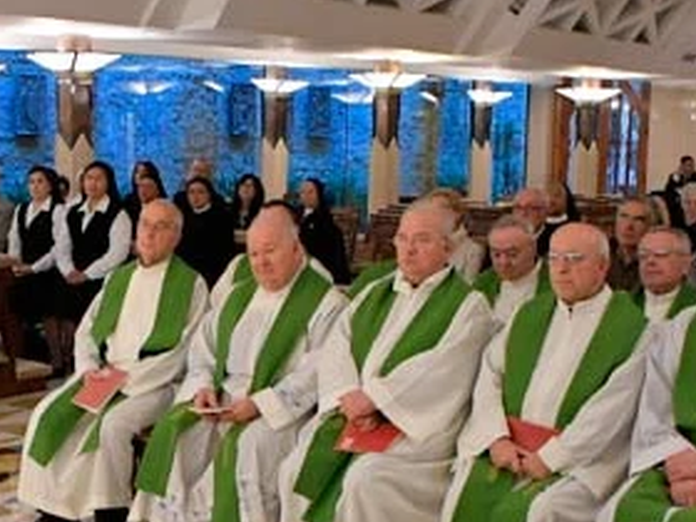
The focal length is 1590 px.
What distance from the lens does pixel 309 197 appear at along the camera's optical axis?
11.4 metres

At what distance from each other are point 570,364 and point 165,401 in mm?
1797

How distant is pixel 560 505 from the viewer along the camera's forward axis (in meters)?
5.02

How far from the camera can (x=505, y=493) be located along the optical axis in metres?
5.17

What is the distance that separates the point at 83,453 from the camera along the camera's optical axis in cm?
627

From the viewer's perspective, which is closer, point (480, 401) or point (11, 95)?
point (480, 401)

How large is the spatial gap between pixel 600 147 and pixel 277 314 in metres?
20.8

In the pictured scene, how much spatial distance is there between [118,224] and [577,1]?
11.1 metres

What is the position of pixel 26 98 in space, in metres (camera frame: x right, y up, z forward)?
(-3.92, 2.01, 19.34)

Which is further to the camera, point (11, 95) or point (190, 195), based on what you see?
point (11, 95)

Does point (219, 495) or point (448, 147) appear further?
point (448, 147)

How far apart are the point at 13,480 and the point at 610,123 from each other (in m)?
20.5

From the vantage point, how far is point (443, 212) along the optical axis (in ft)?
19.5

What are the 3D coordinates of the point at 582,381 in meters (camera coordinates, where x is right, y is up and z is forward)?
(0.74, -0.39, 5.28)

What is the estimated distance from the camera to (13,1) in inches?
481

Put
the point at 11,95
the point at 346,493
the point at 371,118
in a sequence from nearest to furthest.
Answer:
the point at 346,493 → the point at 11,95 → the point at 371,118

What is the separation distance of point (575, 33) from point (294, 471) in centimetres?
1551

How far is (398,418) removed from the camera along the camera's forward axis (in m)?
5.59

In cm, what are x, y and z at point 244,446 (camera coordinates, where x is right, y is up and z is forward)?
(-38, -68, 585)

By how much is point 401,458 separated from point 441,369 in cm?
34

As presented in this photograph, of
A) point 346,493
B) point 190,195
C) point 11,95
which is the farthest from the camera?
point 11,95

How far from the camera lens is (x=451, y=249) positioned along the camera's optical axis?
19.8ft

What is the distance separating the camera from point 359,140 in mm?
24496
